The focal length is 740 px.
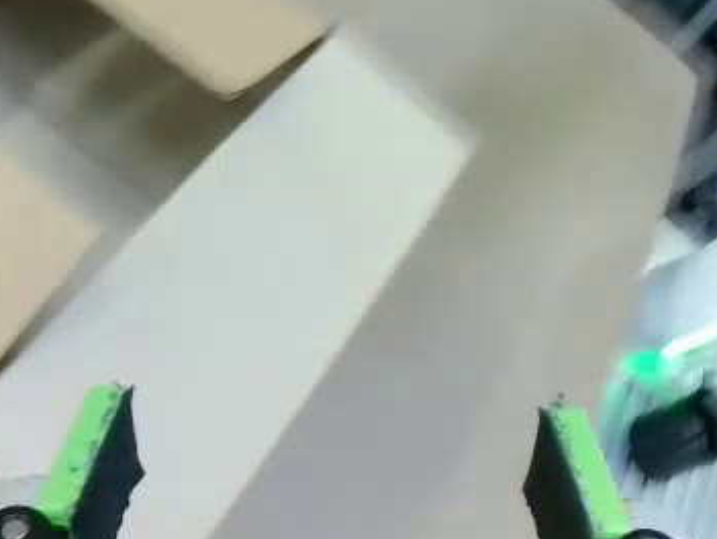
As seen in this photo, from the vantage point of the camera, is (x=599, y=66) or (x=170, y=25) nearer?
(x=170, y=25)

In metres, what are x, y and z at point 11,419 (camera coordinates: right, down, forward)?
(-0.154, 0.069, 0.303)

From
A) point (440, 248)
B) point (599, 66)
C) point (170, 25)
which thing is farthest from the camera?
point (599, 66)

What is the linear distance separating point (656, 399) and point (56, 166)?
667mm

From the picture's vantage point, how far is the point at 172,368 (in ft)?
1.14

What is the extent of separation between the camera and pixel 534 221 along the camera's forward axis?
0.63 m

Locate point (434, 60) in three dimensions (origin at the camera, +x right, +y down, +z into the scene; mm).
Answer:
(72, -192, 666)

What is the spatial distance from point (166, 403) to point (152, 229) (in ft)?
0.30

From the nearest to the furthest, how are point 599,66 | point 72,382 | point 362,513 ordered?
point 72,382 → point 362,513 → point 599,66

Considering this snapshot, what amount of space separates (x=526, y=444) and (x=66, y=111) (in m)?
0.42

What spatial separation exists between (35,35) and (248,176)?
247 mm

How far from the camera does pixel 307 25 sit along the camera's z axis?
471mm

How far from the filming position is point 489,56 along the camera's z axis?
700mm

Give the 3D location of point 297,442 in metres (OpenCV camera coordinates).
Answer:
(-0.038, 0.111, 0.467)

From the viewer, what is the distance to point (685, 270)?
2.576 ft

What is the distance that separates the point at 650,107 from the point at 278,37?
1.628 ft

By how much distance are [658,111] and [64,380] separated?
2.276 feet

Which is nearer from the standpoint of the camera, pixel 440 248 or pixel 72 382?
pixel 72 382

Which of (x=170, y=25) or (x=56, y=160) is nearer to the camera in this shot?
(x=170, y=25)

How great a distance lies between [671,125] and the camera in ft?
2.53

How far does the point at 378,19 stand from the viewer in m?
0.67

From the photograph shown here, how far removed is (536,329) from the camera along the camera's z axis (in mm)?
581

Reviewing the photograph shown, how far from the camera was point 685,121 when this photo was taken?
0.79 m
